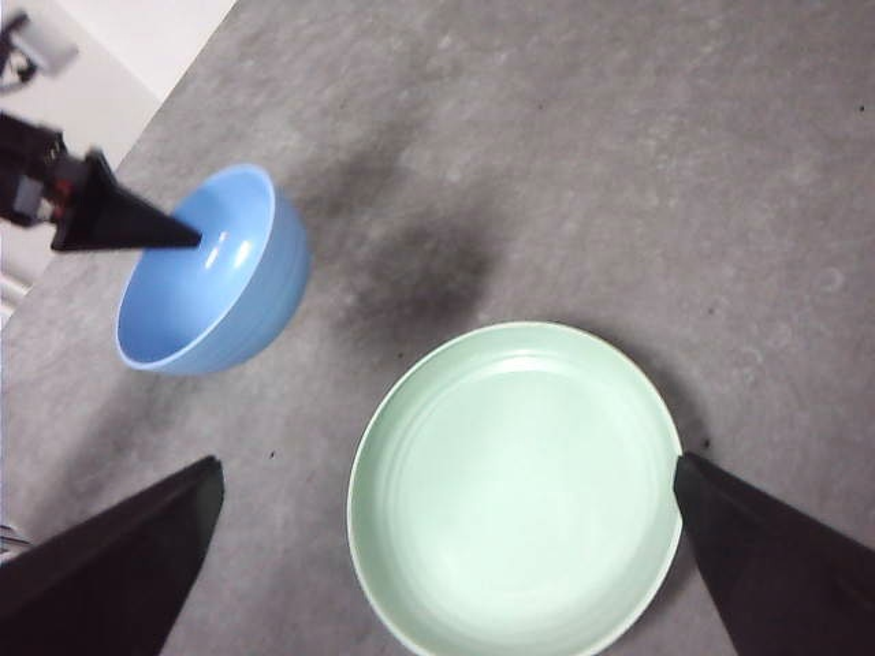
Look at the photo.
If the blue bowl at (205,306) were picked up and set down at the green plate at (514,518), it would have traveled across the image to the right.
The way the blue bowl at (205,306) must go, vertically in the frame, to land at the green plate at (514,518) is down.
